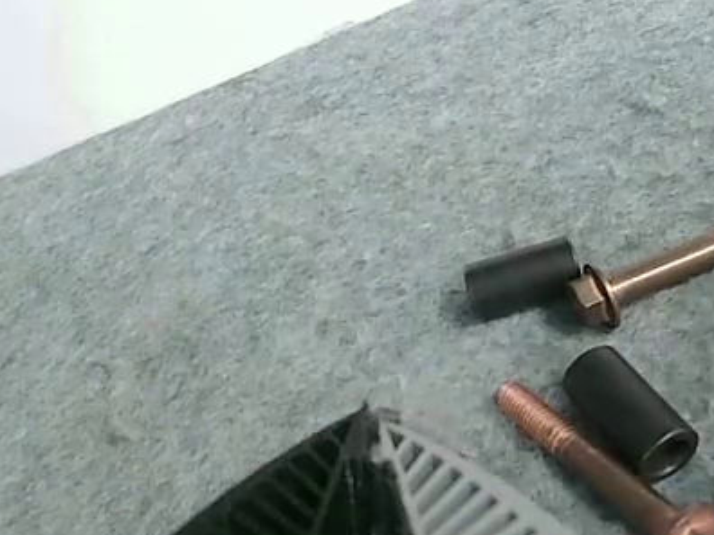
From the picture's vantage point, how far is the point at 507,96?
13.20 inches

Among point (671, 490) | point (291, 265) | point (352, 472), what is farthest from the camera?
point (291, 265)

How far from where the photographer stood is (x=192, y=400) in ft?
0.90

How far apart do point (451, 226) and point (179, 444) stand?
119mm

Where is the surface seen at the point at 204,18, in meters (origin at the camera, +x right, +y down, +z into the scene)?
(-0.075, -0.124, 0.419)

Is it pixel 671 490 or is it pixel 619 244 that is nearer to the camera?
pixel 671 490

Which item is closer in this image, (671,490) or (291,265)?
(671,490)

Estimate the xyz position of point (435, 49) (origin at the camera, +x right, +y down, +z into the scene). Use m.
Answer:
(0.037, -0.102, 0.385)

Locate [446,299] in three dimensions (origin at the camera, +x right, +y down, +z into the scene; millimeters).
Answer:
(29, 11, 265)

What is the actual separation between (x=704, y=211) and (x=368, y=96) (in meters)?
0.17

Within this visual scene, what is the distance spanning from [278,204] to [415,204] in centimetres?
6.4

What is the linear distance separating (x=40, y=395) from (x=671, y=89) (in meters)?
0.26

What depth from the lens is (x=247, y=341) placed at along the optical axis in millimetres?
286

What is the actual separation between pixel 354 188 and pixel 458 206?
0.05 meters

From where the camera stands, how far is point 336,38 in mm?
428

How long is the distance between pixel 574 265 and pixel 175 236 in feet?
0.60

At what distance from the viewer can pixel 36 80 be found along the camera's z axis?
16.75 inches

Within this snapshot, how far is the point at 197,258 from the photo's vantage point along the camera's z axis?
13.13 inches

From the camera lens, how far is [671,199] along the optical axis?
0.26m

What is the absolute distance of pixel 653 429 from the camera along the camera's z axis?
18.7 cm

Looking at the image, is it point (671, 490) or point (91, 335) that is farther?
point (91, 335)

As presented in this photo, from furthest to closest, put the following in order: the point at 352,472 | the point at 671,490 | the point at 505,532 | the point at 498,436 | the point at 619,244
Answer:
the point at 619,244 → the point at 498,436 → the point at 671,490 → the point at 352,472 → the point at 505,532

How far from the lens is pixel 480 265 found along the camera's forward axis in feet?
0.82
